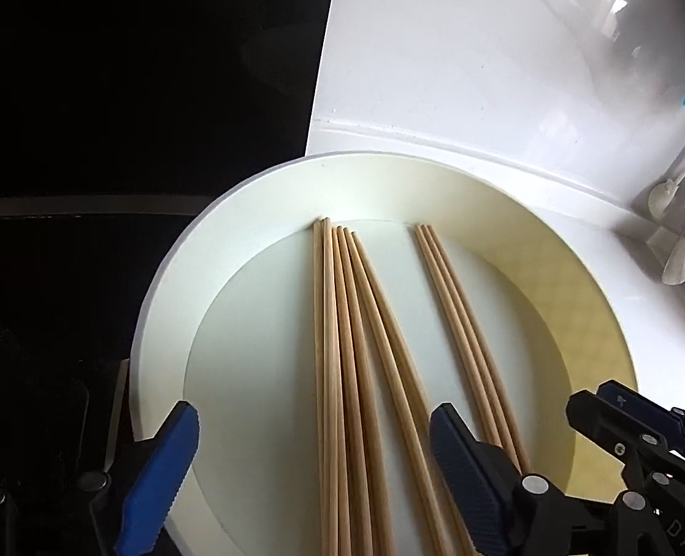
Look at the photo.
What's the distance to the spot at pixel (119, 474) from the camera position in cm? Answer in a sentence.
It's roughly 6.7 centimetres from the lens.
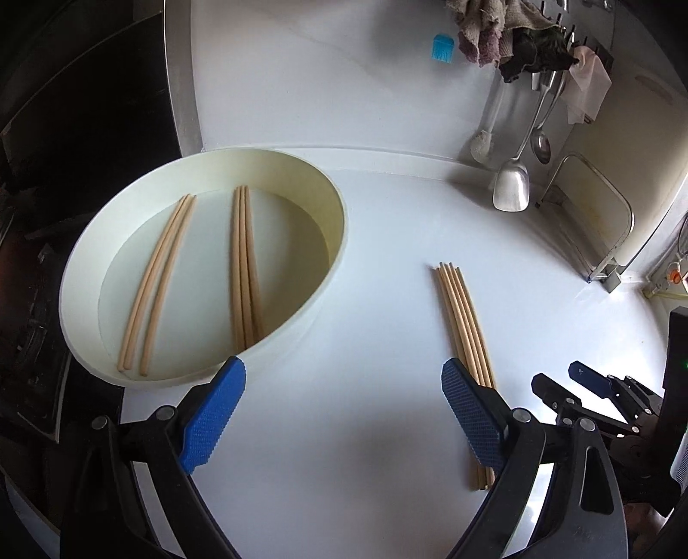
What's the distance to the spot at pixel (226, 403) from the camera position in cm? Answer in a sentence.
It's roughly 8.7 centimetres from the lens.
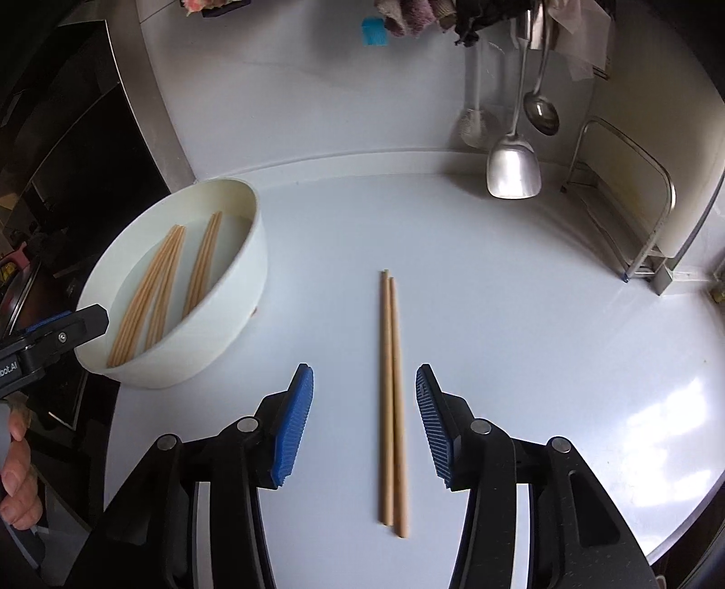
What's the distance to the spot at pixel (256, 238) from the camera position in cm? Answer in a sentence.
It's roughly 23.9 centimetres from the lens.
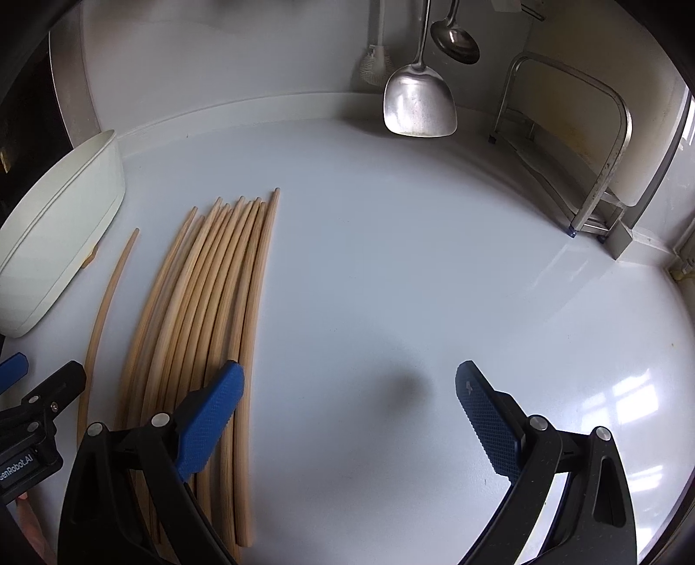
What's the distance to the spot at pixel (340, 414) from the camera position in cm? Answer in a sentence.
It's roughly 11.5 centimetres from the lens.
